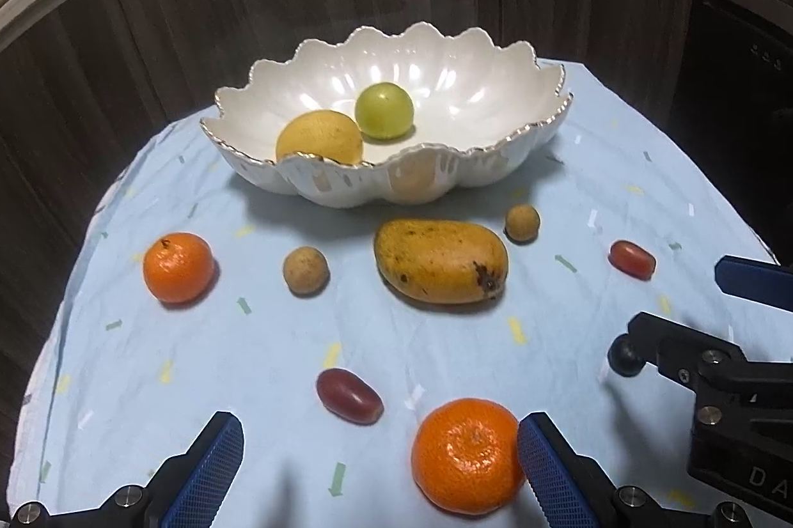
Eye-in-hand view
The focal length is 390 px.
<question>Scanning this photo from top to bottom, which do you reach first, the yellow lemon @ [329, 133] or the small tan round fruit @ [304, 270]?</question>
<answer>the yellow lemon</answer>
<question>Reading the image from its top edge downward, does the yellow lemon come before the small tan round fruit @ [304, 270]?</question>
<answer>yes</answer>
